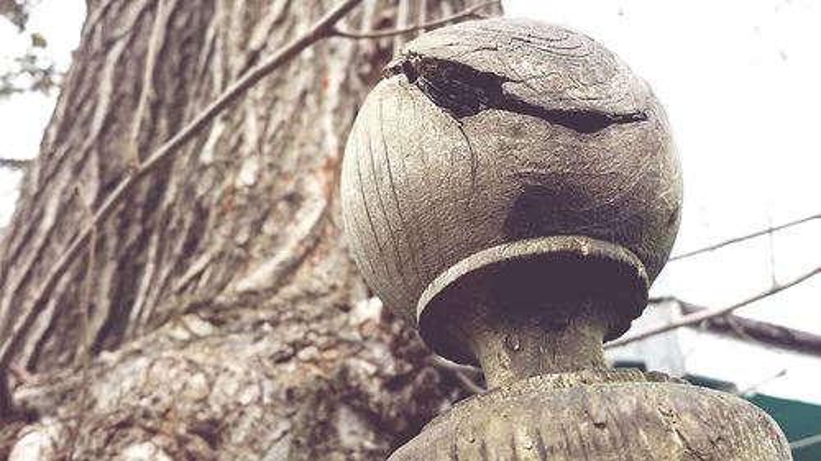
The z-distance from the camera to the crack in wood @ (490, 92) is 45 cm.
A grasp on the crack in wood @ (490, 92) requires a jaw opening of about 1 cm.
